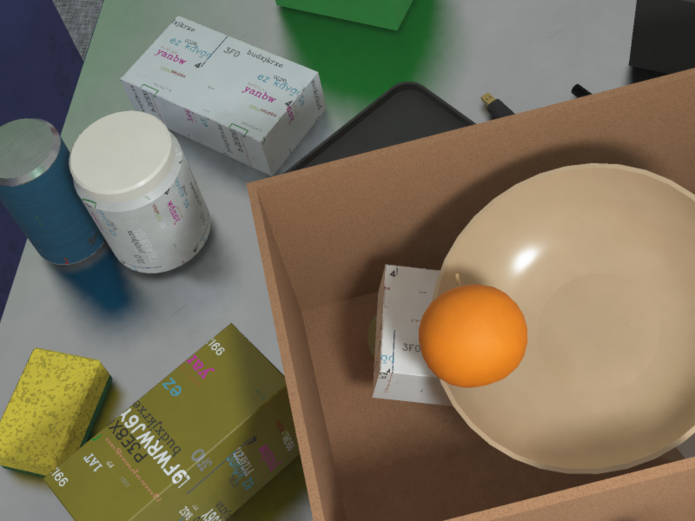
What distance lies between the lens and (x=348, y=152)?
91.1 centimetres

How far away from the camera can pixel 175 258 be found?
2.815ft

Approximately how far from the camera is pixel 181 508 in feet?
2.27

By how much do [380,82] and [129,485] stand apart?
0.45 m

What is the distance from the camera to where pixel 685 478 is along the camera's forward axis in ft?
1.85

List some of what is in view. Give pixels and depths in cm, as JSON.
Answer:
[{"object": "can", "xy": [44, 193], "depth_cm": 80.9}, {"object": "plug", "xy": [496, 107], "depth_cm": 90.4}, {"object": "box", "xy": [226, 94], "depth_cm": 90.4}, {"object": "jar", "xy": [140, 191], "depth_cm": 78.5}]

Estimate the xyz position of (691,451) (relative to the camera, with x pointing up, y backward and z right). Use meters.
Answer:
(-0.118, -0.649, 0.213)

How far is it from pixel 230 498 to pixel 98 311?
0.22 meters

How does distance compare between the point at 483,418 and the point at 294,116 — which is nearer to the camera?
the point at 483,418

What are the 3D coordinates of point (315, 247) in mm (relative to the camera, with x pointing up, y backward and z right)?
(10, -763, -23)

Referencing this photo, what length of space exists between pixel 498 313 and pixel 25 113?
3.047 ft

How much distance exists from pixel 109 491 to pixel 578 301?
0.33 meters

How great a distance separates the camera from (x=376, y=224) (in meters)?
0.76

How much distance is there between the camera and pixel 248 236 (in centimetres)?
88.2

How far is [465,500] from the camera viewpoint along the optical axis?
73.2 centimetres

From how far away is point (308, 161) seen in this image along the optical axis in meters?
0.91

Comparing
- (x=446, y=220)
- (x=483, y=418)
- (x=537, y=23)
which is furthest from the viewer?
(x=537, y=23)

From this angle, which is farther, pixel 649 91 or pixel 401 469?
pixel 401 469
